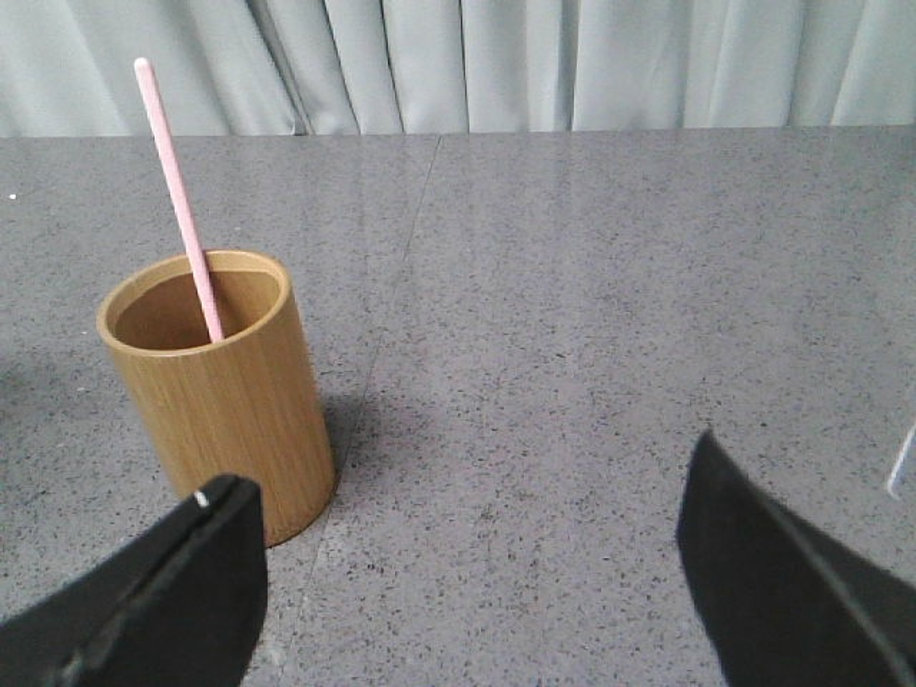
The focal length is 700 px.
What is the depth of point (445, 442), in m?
0.41
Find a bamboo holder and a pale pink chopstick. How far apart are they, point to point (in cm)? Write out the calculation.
Bamboo holder: at (231, 404), depth ≈ 30.2 cm
Pale pink chopstick: at (145, 72), depth ≈ 31.3 cm
Offset in the image plane ≈ 15.1 cm
Depth offset = 31.3 - 30.2 = 1.1 cm
Straight-line distance = √(offset in the image plane² + depth offset²) = √(15.1² + 1.1²) = 15.1 cm
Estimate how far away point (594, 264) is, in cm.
54.5
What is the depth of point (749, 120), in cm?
71.7
